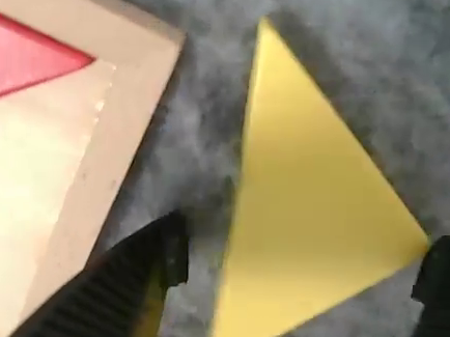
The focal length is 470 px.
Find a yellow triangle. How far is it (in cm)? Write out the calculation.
Pixel: (302, 199)
Edge pixels: (235, 195), (419, 225)
Apparent span = √((419 - 235)² + (225 - 195)²) = 186 px
Actual span ≈ 4.2 cm
Distance = focal length · actual span / apparent span = 470 · 4.2 / 186 = 10.6 cm
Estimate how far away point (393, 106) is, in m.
0.100
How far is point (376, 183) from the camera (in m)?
0.099
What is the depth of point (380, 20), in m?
0.093
